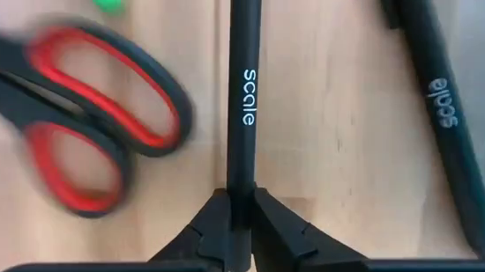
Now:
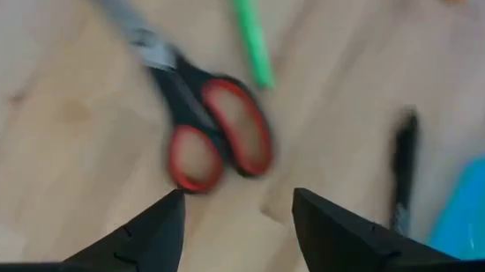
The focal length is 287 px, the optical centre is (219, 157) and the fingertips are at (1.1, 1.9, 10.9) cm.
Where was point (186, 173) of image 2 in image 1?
[83, 187]
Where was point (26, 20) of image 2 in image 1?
out of view
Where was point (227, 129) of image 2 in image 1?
[100, 102]
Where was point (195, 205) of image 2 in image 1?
[117, 226]
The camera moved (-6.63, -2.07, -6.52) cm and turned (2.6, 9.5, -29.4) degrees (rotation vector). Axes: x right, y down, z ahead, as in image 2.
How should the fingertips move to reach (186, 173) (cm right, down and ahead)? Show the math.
Same point in image 1: (83, 187)
Lens distortion: small
With the camera's turn undone = (83, 187) rotated by (-2.6, -9.5, 29.4) degrees = (21, 113)
Shift in x = 21 − 186 = -165 px
Pixels from centre = 21 − 219 = -198 px
Depth = (focal length × move right − pixels from centre × move ahead) ÷ shift = (287 × (-6.63) − (-198) × (-6.52)) ÷ (-165) = (-1902.81 − 1290.96) ÷ (-165) = -3193.77 ÷ (-165) = 19.4 cm
Right of the camera = (x − centre x) × depth ÷ focal length = (186 − 219) × 19.4 ÷ 287 = -2.2 cm
Down from the camera = (y − centre y) × depth ÷ focal length = (173 − 157) × 19.4 ÷ 287 = 1.1 cm
From the fingertips = (right, down, depth) − fingertips = (-2.2, 1.1, 19.4) − (1.1, 1.9, 10.9) = (-3.3, -0.8, 8.5) cm
Is that point where the fingertips would close? no
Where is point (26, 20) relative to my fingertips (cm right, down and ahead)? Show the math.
Same point in image 1: out of view, so can't triangulate
Estimated depth ≈ 18.6 cm
Right of the camera ≈ -12.7 cm
Down from the camera ≈ -9.0 cm
From the fingertips = (right, down, depth) − fingertips = (-12.7, -9.0, 18.6) − (1.1, 1.9, 10.9) = (-13.8, -10.9, 7.7) cm
Is that point where the fingertips would close? no
